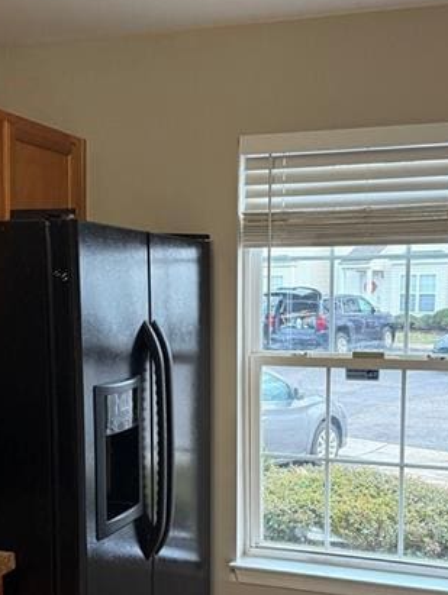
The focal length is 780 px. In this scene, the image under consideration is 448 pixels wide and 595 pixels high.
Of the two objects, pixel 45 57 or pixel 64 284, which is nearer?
pixel 64 284

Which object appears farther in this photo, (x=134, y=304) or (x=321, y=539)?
(x=321, y=539)

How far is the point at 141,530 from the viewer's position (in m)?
2.14

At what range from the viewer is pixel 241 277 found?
2690 mm

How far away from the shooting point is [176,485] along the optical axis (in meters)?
2.37

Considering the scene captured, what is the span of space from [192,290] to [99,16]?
92 cm

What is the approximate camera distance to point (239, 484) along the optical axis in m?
2.68

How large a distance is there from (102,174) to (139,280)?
0.82 metres

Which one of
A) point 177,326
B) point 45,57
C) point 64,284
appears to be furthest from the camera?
point 45,57

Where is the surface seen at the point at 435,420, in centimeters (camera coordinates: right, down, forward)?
(70, 40, 251)

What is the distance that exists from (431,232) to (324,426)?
0.73m

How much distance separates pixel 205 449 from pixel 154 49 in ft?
4.50

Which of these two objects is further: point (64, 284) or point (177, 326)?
point (177, 326)

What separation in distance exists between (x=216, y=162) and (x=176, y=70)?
344 mm

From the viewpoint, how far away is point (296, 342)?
2.68 metres

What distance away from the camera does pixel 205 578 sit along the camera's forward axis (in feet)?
8.58

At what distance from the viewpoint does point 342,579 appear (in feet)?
8.25

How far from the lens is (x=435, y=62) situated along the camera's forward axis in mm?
2478

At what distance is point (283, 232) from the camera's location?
263 cm

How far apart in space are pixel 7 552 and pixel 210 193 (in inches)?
53.9

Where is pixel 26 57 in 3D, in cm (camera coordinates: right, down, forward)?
(-70, -85, 296)

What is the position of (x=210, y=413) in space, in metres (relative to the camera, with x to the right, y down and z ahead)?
(-0.05, 0.40, 2.68)

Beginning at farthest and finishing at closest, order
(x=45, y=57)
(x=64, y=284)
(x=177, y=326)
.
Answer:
(x=45, y=57) > (x=177, y=326) > (x=64, y=284)
